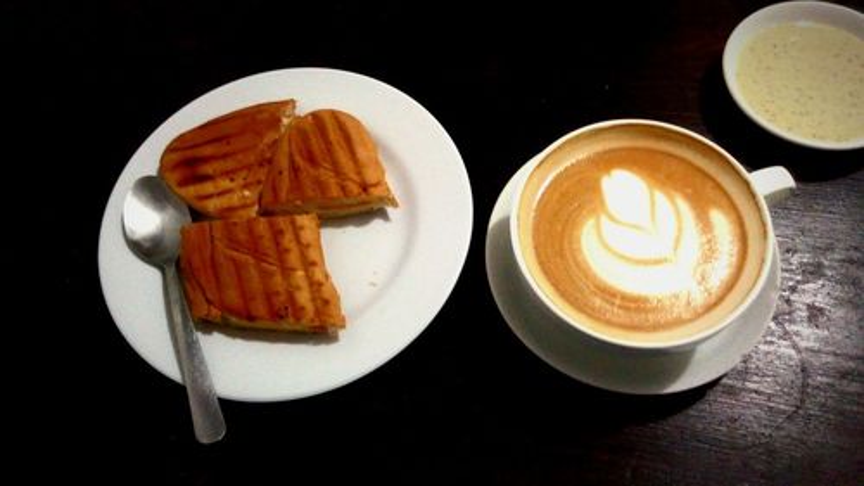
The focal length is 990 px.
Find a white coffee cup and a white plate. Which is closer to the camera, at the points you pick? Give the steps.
White coffee cup: at (645, 234), depth: about 45.5 cm
White plate: at (355, 249), depth: about 50.8 cm
Depths: 45.5 < 50.8
Answer: white coffee cup
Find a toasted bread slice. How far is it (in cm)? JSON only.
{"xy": [260, 274], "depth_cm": 48.0}
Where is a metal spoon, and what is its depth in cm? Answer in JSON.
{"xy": [161, 253], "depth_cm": 49.9}
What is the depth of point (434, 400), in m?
0.47
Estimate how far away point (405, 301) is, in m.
0.47
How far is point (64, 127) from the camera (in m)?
0.58
